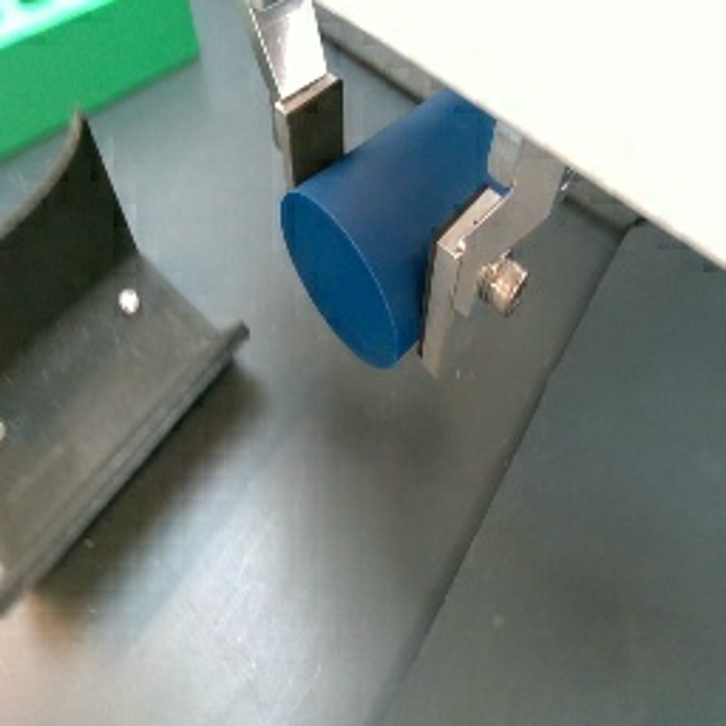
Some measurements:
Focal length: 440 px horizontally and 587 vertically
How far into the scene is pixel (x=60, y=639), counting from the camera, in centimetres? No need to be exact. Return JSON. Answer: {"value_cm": 18}
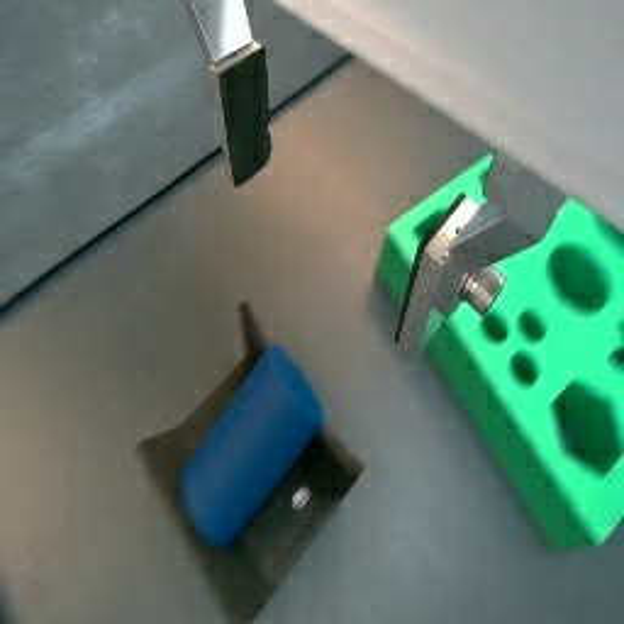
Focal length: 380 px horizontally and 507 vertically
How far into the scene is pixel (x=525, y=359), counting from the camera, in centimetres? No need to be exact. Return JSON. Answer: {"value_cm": 30}
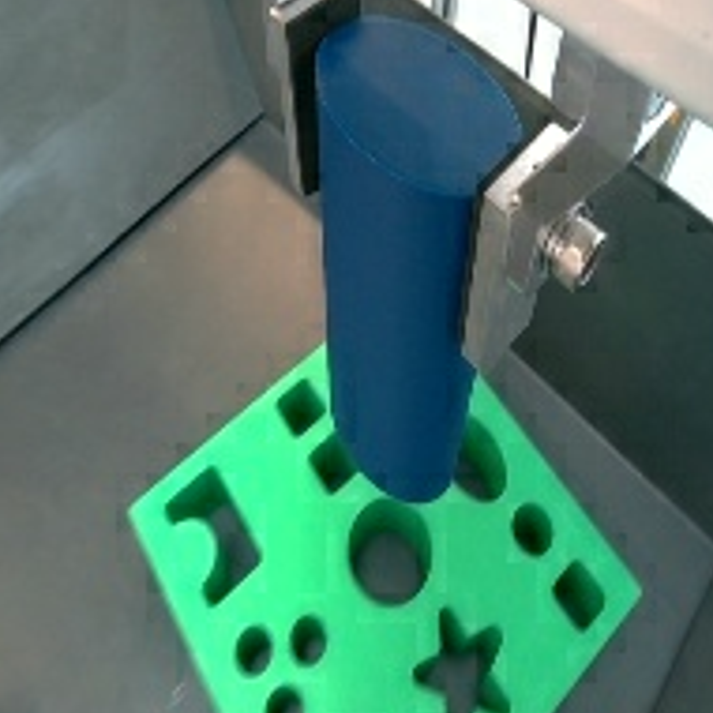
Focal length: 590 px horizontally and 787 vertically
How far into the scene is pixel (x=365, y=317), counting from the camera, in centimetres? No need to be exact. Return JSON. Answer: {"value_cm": 15}
